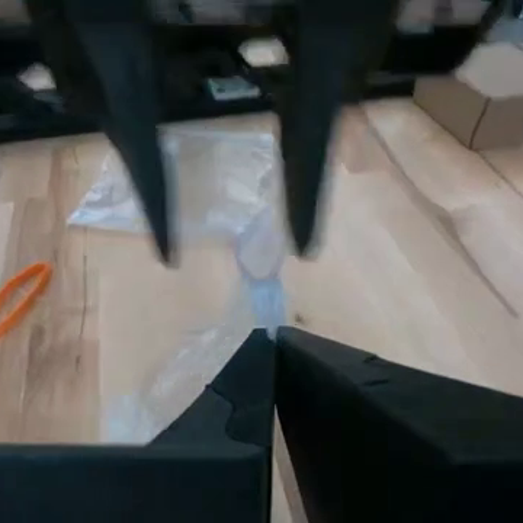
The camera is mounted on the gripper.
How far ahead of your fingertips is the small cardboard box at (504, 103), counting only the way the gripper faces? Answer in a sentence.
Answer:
For the fingertips to be even with the small cardboard box, the arm must advance 13.5 inches.
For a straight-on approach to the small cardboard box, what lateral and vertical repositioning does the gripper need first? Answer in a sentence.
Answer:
Aiming the tool tip at the small cardboard box without moving forward requires 9.3 inches to the right and 1.7 inches up.
